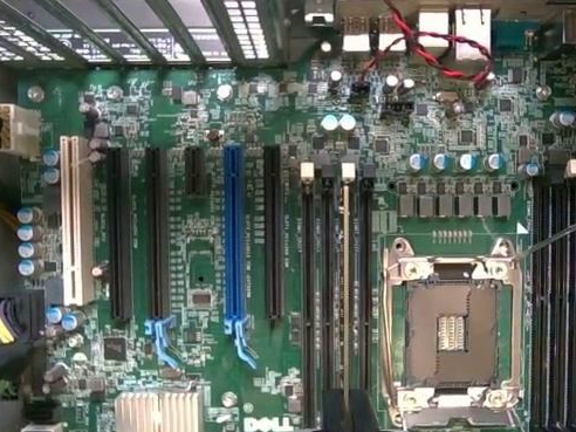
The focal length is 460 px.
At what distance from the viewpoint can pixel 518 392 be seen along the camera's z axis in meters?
0.243

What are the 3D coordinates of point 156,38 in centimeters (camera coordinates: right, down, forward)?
(-6.0, -8.2, 21.7)

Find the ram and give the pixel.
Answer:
(344, 294)

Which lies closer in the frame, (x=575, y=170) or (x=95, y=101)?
(x=575, y=170)

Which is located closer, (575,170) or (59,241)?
(575,170)

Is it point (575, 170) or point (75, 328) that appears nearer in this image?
point (575, 170)

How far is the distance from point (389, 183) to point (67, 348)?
19.7 centimetres

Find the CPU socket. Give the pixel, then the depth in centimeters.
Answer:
(452, 330), 24.5 centimeters

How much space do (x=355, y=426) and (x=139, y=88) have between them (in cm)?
21.0

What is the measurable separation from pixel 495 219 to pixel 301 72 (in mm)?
132

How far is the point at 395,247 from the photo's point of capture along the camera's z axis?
0.809 ft

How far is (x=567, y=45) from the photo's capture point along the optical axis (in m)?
0.220

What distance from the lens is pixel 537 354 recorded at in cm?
24.0

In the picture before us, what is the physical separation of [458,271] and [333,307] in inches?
2.79

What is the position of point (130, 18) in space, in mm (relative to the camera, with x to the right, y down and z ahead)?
(-65, -82, 195)

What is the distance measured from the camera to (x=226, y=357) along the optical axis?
0.825 ft

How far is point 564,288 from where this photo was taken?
9.47 inches

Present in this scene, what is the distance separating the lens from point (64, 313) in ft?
0.822

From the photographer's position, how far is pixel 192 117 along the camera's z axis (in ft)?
0.828
